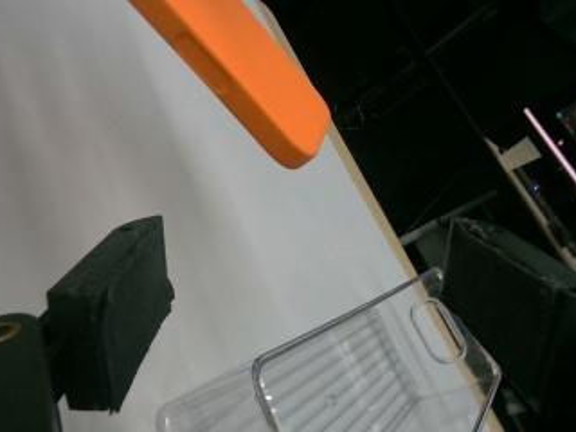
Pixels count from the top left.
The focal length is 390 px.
### Camera-to-spot at <189, 191> range? (Unit: centimetres) A rough figure will do. Format: JSON
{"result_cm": 28}

### Camera-to-spot at <283, 53> range? (Unit: centimetres) A rough figure will do. Format: JSON
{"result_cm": 19}

### Camera-to-spot at <224, 76> range? (Unit: centimetres) A rough figure will do. Format: JSON
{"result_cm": 13}

### Camera-to-spot at <539, 206> range? (Unit: centimetres) A rough figure will do. Format: JSON
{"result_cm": 133}

### Camera-to-spot at <306, 263> range? (Unit: centimetres) A rough figure will do. Format: JSON
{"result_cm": 34}

### Camera-to-spot at <207, 65> range? (Unit: centimetres) A rough figure will do. Format: JSON
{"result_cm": 13}

### From the camera, how far is the spot at <200, 188>? (Unit: centimetres) A rough figure will do. Format: JSON
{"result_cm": 29}

